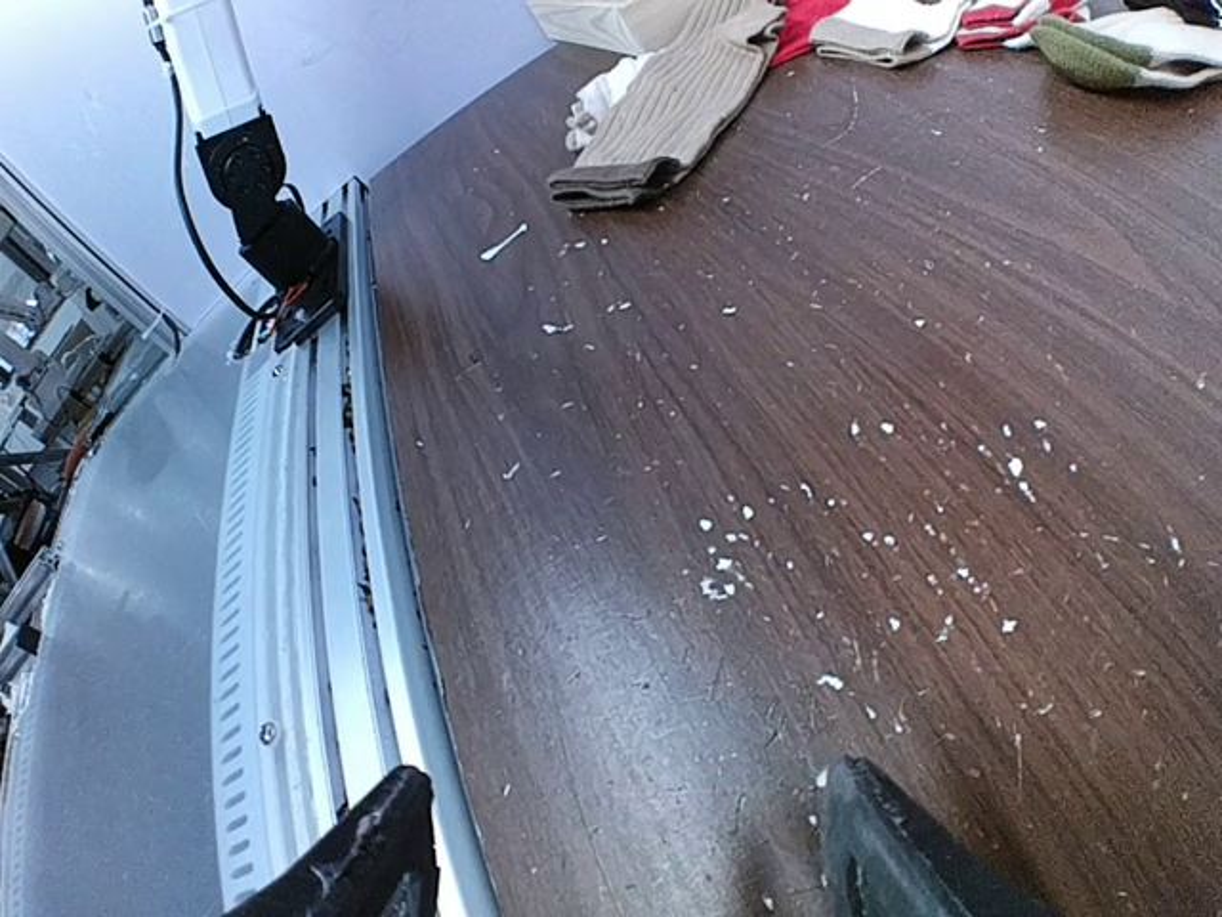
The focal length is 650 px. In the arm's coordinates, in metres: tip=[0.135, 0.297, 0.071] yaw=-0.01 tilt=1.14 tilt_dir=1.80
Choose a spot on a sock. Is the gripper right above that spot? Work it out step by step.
Sock: pixel (697, 85)
Where the gripper would land: (750, 826)
Error right in the image: about 0.030 m, after correcting for the viewing angle (in raw pixels, the point is left of the landing spot)
Error up in the image: about 0.361 m
Image right, in the arm's axes = (cos(yaw), sin(yaw)) = (cos(-0.01), sin(-0.01)) = (1.000, -0.010)
Image up, in the arm's axes = (-sin(yaw), cos(yaw)) = (0.010, 1.000)
Move = error right * image right + error up * image up = 0.030 * (1.000, -0.010) + 0.361 * (0.010, 1.000) = (0.034, 0.361) m
New position = tip + move = (0.135, 0.297) + (0.034, 0.361) = (0.169, 0.658) m
Distance to move = sqrt(0.034^2 + 0.361^2) = 0.363 m
Lined up (within 0.02 m)? 0.363 >= 0.02, so no
